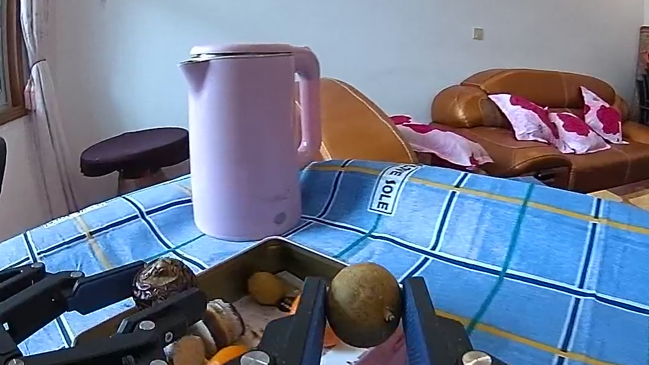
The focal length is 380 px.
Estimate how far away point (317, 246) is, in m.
0.397
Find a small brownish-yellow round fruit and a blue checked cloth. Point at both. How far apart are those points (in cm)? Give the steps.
Small brownish-yellow round fruit: at (364, 292), depth ≈ 10.8 cm
Blue checked cloth: at (630, 278), depth ≈ 27.6 cm
Gap across the image ≈ 25.4 cm
Depth gap = 27.6 − 10.8 = 16.8 cm
Distance = √(gap across the image² + depth gap²) = √(25.4² + 16.8²) = 30.5 cm
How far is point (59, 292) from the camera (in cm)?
13.6
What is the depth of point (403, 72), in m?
2.385
